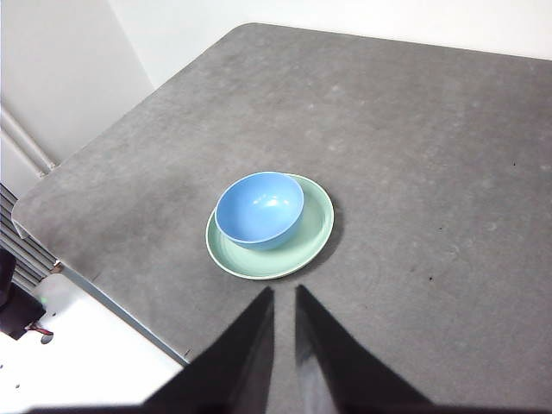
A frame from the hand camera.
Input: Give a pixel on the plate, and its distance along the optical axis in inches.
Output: 302,242, 22.3 inches
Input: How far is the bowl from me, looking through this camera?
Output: Roughly 24.3 inches from the viewpoint.
